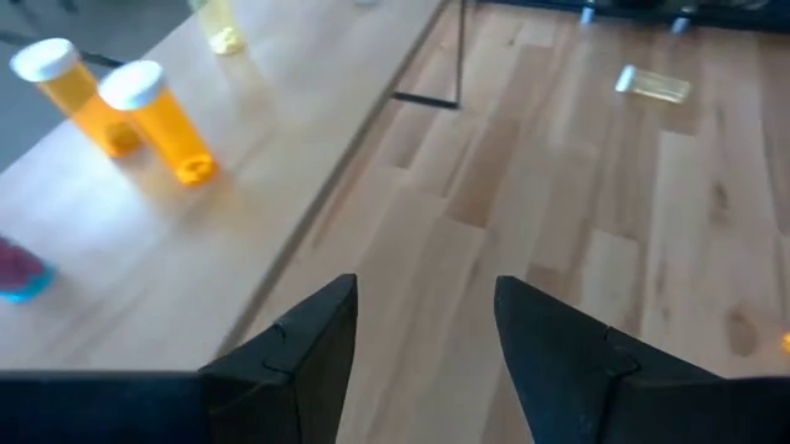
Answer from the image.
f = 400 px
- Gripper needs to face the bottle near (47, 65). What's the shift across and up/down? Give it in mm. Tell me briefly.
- Slide 178 mm to the left and 62 mm up.
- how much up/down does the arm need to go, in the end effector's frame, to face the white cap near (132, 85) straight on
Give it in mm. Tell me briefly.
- Looks like 54 mm up.
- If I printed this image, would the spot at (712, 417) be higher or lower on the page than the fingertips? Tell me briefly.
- In the image, the spot at (712, 417) appears lower than the fingertips.
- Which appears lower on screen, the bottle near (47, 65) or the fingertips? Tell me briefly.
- In the picture, the fingertips appear lower than the bottle near (47, 65).
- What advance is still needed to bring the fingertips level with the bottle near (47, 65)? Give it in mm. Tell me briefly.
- About 107 mm.
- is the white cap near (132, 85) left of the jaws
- Yes
